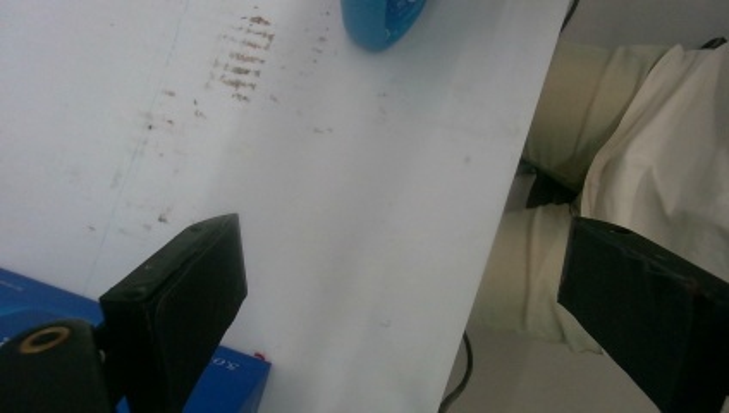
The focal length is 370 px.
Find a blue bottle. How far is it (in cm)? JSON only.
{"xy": [379, 19], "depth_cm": 26.7}
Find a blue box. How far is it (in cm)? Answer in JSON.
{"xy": [33, 303], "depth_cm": 26.8}
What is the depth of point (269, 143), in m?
0.31
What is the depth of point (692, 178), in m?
0.35
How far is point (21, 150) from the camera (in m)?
0.31
